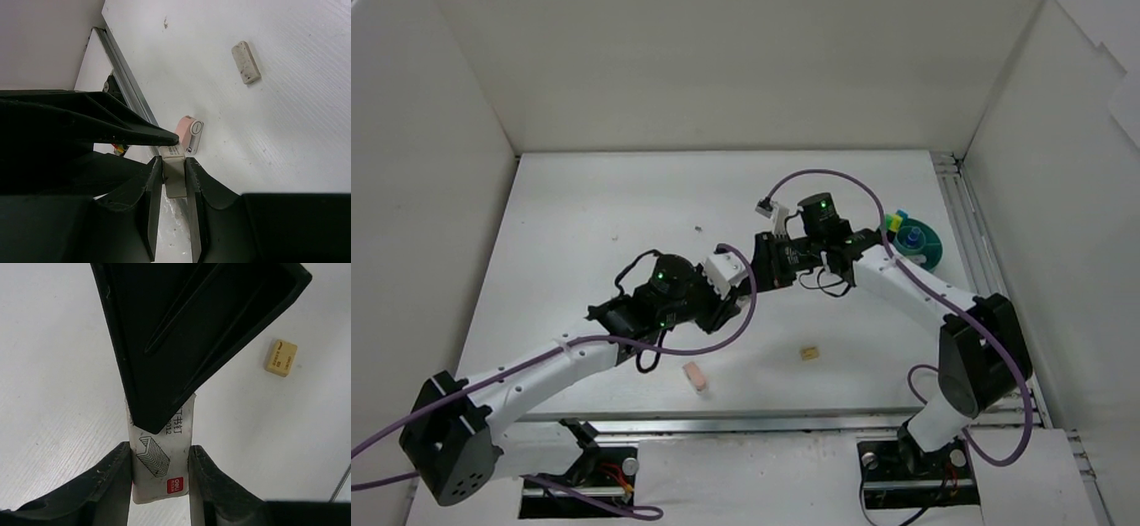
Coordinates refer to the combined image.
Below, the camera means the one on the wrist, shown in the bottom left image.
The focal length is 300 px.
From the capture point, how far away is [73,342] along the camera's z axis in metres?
0.320

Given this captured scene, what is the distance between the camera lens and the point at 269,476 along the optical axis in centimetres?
28.8

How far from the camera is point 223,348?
10.6 centimetres

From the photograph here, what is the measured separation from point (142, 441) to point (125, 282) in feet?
0.210

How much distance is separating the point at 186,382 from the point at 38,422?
23.5 cm

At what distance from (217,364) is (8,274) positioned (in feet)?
1.084

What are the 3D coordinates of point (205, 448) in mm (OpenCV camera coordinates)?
(30, 54, 294)

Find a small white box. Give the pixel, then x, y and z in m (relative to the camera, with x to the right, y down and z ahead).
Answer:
(158,484), at (-0.008, 0.042, 0.137)

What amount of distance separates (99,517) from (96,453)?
0.738 feet

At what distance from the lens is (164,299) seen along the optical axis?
0.098 m

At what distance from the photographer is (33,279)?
13.31 inches

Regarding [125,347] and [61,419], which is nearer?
[125,347]

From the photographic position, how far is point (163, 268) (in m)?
0.093

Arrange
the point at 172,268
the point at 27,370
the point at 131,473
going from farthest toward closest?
the point at 27,370 → the point at 131,473 → the point at 172,268

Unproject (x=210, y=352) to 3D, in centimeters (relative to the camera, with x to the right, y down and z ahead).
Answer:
(1.2, -1.5, 10.9)

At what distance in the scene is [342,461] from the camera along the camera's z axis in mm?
291

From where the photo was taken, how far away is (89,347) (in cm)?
31.9

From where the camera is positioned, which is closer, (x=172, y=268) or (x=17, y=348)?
(x=172, y=268)
